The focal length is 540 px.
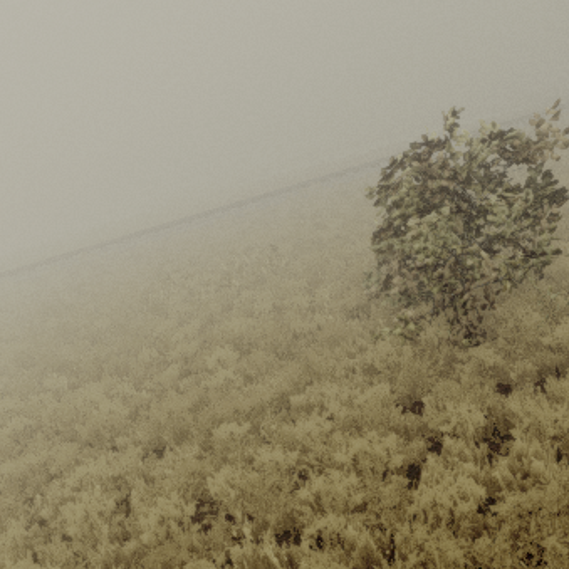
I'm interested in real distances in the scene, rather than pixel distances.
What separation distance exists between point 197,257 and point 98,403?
1317 centimetres

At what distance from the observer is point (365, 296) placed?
11.2 m

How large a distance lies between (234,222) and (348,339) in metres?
19.2

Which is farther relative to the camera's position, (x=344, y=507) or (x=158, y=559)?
(x=344, y=507)

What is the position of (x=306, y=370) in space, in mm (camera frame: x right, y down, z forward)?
(270, 1287, 8034)

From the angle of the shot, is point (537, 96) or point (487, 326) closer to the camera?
point (487, 326)

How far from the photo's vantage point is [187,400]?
7.79 metres

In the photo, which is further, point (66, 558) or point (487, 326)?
point (487, 326)

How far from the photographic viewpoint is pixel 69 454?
277 inches

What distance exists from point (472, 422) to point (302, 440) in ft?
6.09

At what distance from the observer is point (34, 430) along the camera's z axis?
8.99m

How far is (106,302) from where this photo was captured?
54.1ft

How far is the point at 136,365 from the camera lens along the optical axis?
9773mm

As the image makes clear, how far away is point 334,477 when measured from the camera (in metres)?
5.27

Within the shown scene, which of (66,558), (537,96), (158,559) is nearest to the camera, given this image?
(158,559)

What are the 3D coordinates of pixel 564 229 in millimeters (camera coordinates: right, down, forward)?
(5630, -1084, 12306)

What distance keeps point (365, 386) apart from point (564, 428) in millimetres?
2349

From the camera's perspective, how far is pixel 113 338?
1289cm

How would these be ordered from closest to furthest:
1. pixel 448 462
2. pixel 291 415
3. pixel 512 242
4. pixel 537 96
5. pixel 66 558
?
pixel 66 558 < pixel 448 462 < pixel 291 415 < pixel 512 242 < pixel 537 96

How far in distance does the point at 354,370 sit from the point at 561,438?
10.5 feet

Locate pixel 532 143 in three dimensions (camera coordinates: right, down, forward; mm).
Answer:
(3264, -1873, 8073)

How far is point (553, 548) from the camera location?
4.37 m
